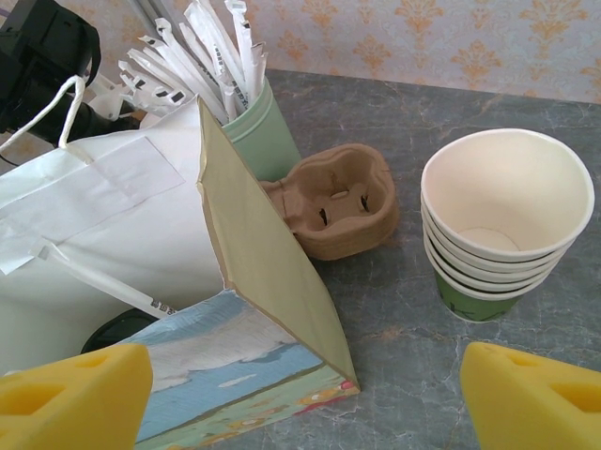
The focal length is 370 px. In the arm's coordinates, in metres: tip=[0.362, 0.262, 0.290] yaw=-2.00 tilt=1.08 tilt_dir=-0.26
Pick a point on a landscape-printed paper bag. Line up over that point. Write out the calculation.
Landscape-printed paper bag: at (263, 281)
Going straight down, the gripper lands at: (399, 436)
Gap right in the picture ≈ -0.036 m
Gap up in the picture ≈ 0.050 m
Picture right, in the arm's axes = (cos(yaw), sin(yaw)) = (cos(-2.00), sin(-2.00)) = (-0.416, -0.909)
Picture up, in the arm's axes = (-sin(yaw), cos(yaw)) = (0.909, -0.416)
Move = gap right × picture right + gap up × picture up = -0.036 × (-0.416, -0.909) + 0.050 × (0.909, -0.416) = (0.060, 0.012) m
Goal = tip + move = (0.362, 0.262) + (0.060, 0.012) = (0.422, 0.274) m
Length of the move = √(0.060² + 0.012²) = 0.061 m
Lined up to begin with (within 0.02 m)? 0.061 ≥ 0.02, so no
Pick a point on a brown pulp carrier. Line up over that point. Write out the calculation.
Brown pulp carrier: at (334, 202)
Going straight down, the gripper lands at: (399, 436)
Gap right in the picture ≈ -0.034 m
Gap up in the picture ≈ 0.219 m
Picture right, in the arm's axes = (cos(yaw), sin(yaw)) = (cos(-2.00), sin(-2.00)) = (-0.416, -0.909)
Picture up, in the arm's axes = (-sin(yaw), cos(yaw)) = (0.909, -0.416)
Move = gap right × picture right + gap up × picture up = -0.034 × (-0.416, -0.909) + 0.219 × (0.909, -0.416) = (0.213, -0.060) m
Goal = tip + move = (0.362, 0.262) + (0.213, -0.060) = (0.575, 0.202) m
Length of the move = √(0.213² + (-0.060)²) = 0.221 m
Lined up to begin with (within 0.02 m)? 0.221 ≥ 0.02, so no
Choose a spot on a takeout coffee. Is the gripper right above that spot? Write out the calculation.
Takeout coffee: at (115, 330)
Going straight down, the gripper lands at: (399, 436)
Gap right in the picture ≈ -0.201 m
Gap up in the picture ≈ 0.069 m
Picture right, in the arm's axes = (cos(yaw), sin(yaw)) = (cos(-2.00), sin(-2.00)) = (-0.416, -0.909)
Picture up, in the arm's axes = (-sin(yaw), cos(yaw)) = (0.909, -0.416)
Move = gap right × picture right + gap up × picture up = -0.201 × (-0.416, -0.909) + 0.069 × (0.909, -0.416) = (0.146, 0.154) m
Goal = tip + move = (0.362, 0.262) + (0.146, 0.154) = (0.508, 0.416) m
Length of the move = √(0.146² + 0.154²) = 0.212 m
Lined up (within 0.02 m)? 0.212 ≥ 0.02, so no
